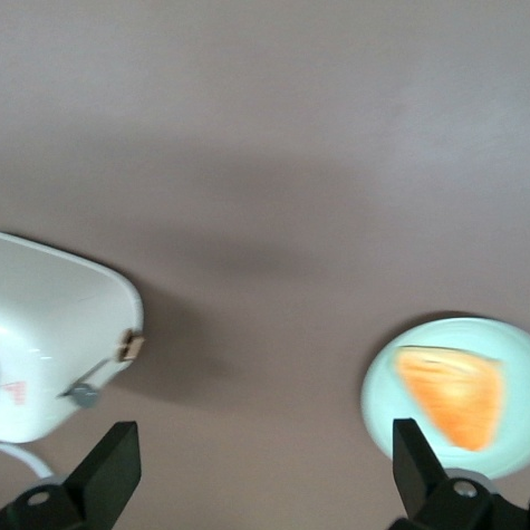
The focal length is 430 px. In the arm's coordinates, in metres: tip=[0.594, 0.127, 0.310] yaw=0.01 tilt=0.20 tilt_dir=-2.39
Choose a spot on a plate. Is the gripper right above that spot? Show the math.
Plate: pixel (382, 391)
Spot straight below the gripper: (332, 241)
Offset right in the image ~ 0.055 m
Offset up in the image ~ -0.166 m
Image right, in the arm's axes = (cos(yaw), sin(yaw)) = (cos(0.01), sin(0.01)) = (1.000, 0.010)
Image up, in the arm's axes = (-sin(yaw), cos(yaw)) = (-0.010, 1.000)
Move = offset right * image right + offset up * image up = 0.055 * (1.000, 0.010) + (-0.166) * (-0.010, 1.000) = (0.057, -0.165) m
Target = tip + move = (0.594, 0.127) + (0.057, -0.165) = (0.651, -0.038) m
Distance to move = sqrt(0.057**2 + (-0.165)**2) = 0.175 m
Lined up (within 0.02 m)? 0.175 >= 0.02, so no
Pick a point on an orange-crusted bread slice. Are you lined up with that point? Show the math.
Orange-crusted bread slice: pixel (453, 393)
Spot straight below the gripper: (332, 241)
Offset right in the image ~ 0.125 m
Offset up in the image ~ -0.146 m
Image right, in the arm's axes = (cos(yaw), sin(yaw)) = (cos(0.01), sin(0.01)) = (1.000, 0.010)
Image up, in the arm's axes = (-sin(yaw), cos(yaw)) = (-0.010, 1.000)
Move = offset right * image right + offset up * image up = 0.125 * (1.000, 0.010) + (-0.146) * (-0.010, 1.000) = (0.126, -0.145) m
Target = tip + move = (0.594, 0.127) + (0.126, -0.145) = (0.720, -0.018) m
Distance to move = sqrt(0.126**2 + (-0.145)**2) = 0.192 m
Lined up (within 0.02 m)? 0.192 >= 0.02, so no
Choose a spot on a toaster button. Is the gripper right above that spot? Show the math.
Toaster button: pixel (82, 393)
Spot straight below the gripper: (332, 241)
Offset right in the image ~ -0.209 m
Offset up in the image ~ -0.107 m
Image right, in the arm's axes = (cos(yaw), sin(yaw)) = (cos(0.01), sin(0.01)) = (1.000, 0.010)
Image up, in the arm's axes = (-sin(yaw), cos(yaw)) = (-0.010, 1.000)
Move = offset right * image right + offset up * image up = -0.209 * (1.000, 0.010) + (-0.107) * (-0.010, 1.000) = (-0.208, -0.109) m
Target = tip + move = (0.594, 0.127) + (-0.208, -0.109) = (0.386, 0.018) m
Distance to move = sqrt((-0.208)**2 + (-0.109)**2) = 0.235 m
Lined up (within 0.02 m)? 0.235 >= 0.02, so no
